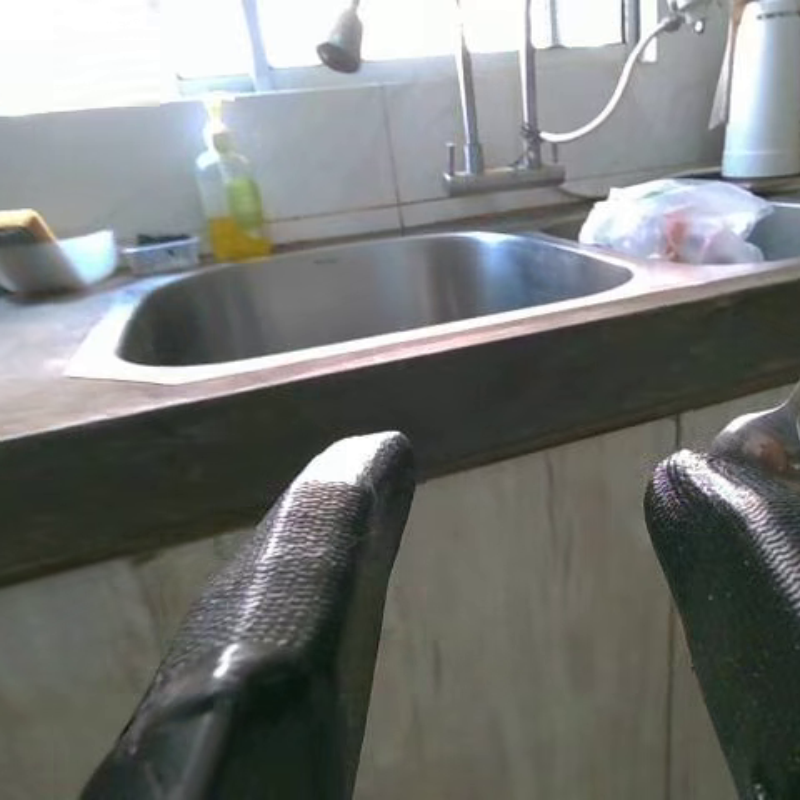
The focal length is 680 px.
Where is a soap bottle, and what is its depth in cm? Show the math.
Position in the image: (230, 192)
Edge pixels: (208, 101), (244, 259)
Size in pixels = sqrt((244 - 208)^2 + (259 - 101)^2) = 162 px
True size: about 18.1 cm
Distance from the camera = focal length * true size / size in pixels = 680 * 18.1 / 162 = 76.0 cm
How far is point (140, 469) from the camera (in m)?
0.374
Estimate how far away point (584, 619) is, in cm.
56.2
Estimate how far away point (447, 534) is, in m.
0.483
